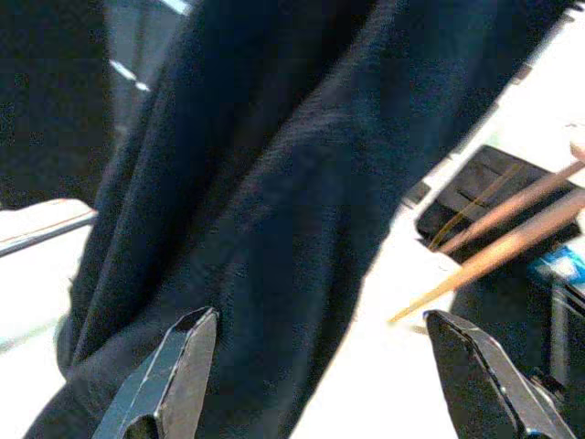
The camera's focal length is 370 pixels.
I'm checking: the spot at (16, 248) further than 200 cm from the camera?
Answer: Nope
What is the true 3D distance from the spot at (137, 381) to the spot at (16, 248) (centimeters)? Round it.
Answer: Just about 93 cm.
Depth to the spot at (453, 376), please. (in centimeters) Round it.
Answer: I'd say 9 cm.
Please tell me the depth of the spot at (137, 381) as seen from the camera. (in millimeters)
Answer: The spot at (137, 381) sits about 74 mm away.
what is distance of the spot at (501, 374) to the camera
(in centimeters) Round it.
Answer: Looks like 8 cm.
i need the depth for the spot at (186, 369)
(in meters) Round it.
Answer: Its depth is about 0.08 m.
